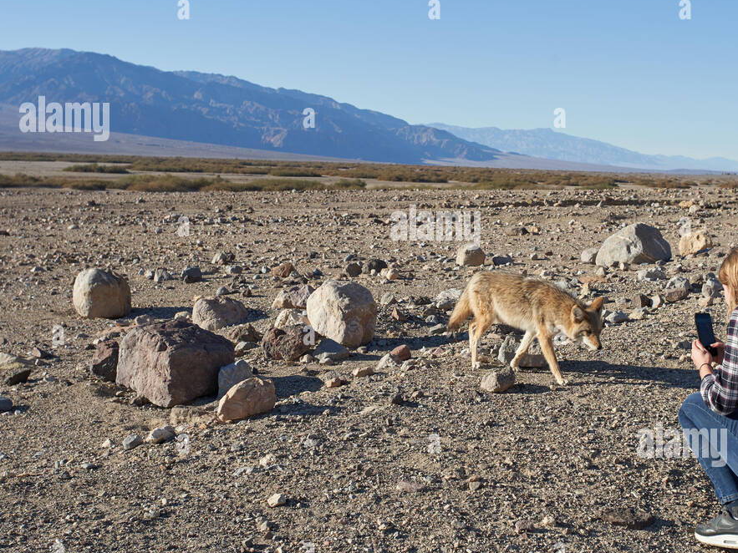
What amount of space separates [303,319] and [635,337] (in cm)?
395

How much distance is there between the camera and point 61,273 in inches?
532

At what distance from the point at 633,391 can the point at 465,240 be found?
34.5ft

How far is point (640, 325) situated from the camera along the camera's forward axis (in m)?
7.85

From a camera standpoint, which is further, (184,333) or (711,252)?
(711,252)

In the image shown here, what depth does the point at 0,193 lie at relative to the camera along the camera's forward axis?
103ft

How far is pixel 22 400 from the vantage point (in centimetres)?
719

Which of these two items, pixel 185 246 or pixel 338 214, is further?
pixel 338 214

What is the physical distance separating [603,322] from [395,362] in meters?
2.24

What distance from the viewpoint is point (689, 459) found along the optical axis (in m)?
4.72

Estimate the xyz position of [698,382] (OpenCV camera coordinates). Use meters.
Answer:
(2.95, 0.95, 6.11)

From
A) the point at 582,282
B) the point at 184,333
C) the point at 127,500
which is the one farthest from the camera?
the point at 582,282

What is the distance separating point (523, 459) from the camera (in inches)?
192

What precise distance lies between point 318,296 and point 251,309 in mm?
2122

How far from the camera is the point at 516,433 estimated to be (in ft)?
17.3

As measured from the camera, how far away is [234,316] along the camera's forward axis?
9369 mm

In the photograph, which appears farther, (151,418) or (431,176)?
(431,176)

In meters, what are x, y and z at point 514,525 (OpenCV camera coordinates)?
(0.85, 1.45, 4.08)

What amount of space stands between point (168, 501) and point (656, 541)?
3.01m

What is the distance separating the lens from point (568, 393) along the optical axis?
6081 millimetres

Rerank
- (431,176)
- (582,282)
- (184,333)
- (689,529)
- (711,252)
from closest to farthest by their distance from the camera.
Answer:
(689,529), (184,333), (582,282), (711,252), (431,176)

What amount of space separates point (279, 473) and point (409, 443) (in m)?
0.97

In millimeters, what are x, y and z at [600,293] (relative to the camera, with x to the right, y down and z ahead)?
(3259, 243, 9725)
